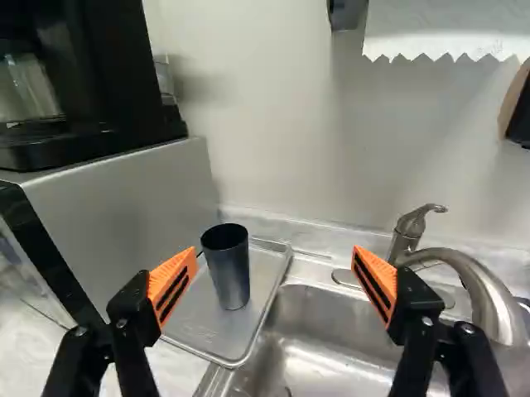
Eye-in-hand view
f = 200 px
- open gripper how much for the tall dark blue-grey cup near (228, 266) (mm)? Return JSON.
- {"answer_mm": 74}
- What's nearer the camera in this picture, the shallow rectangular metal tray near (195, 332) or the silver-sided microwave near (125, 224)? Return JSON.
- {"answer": "silver-sided microwave"}
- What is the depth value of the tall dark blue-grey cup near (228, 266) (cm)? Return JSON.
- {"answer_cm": 35.2}
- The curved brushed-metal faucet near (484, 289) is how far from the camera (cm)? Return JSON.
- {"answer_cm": 22.4}
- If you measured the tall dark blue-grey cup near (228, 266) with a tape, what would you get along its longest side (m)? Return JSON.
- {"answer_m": 0.179}
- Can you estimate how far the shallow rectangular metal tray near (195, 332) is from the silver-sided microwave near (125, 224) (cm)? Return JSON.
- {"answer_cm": 23.4}
